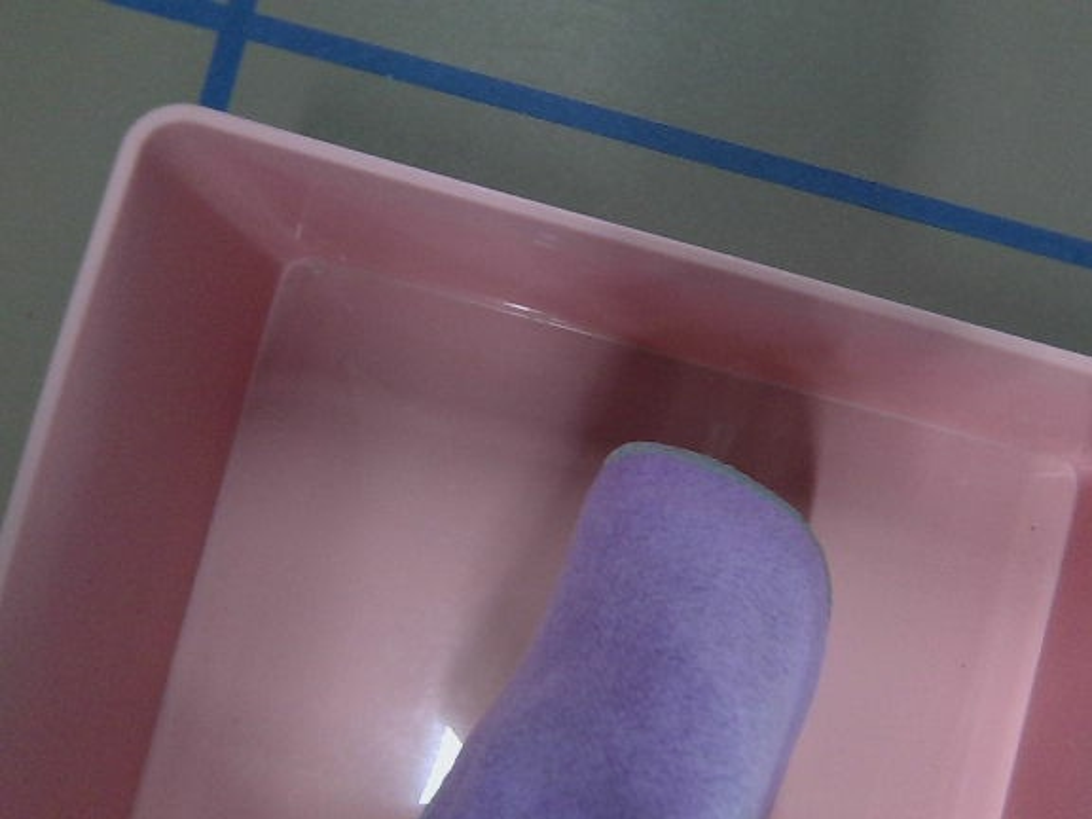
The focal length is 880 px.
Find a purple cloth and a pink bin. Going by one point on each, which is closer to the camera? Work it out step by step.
Purple cloth: at (645, 721), depth ~ 19.9 cm
Pink bin: at (173, 380), depth ~ 25.2 cm
Comparison: 19.9 < 25.2
Closer to the camera: purple cloth
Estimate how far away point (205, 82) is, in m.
0.31
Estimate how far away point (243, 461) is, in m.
0.30
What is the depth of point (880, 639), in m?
0.32
